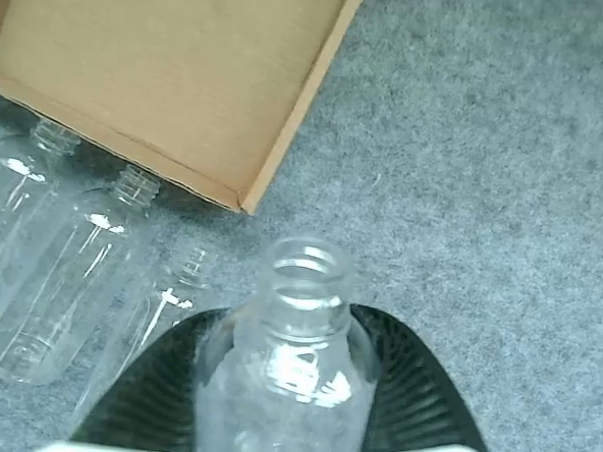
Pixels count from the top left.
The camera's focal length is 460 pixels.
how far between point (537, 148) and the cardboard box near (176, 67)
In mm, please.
approx 189 millimeters
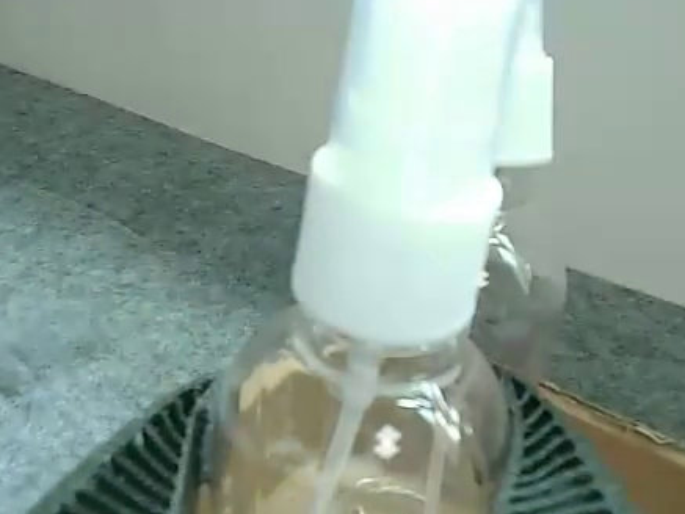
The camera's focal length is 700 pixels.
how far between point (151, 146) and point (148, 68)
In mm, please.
approx 50 millimeters
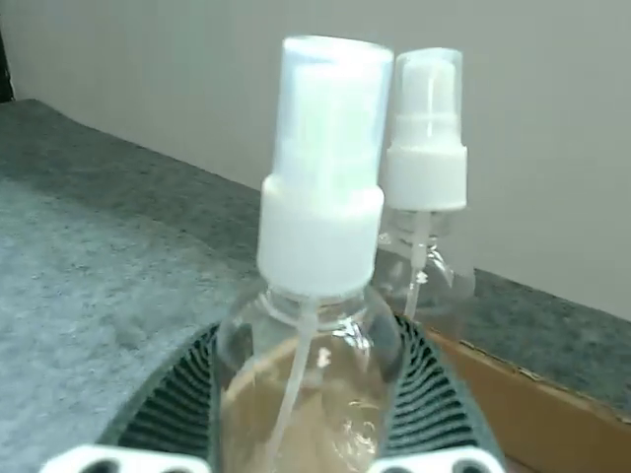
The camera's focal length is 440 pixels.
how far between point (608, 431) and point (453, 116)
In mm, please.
approx 125 millimeters
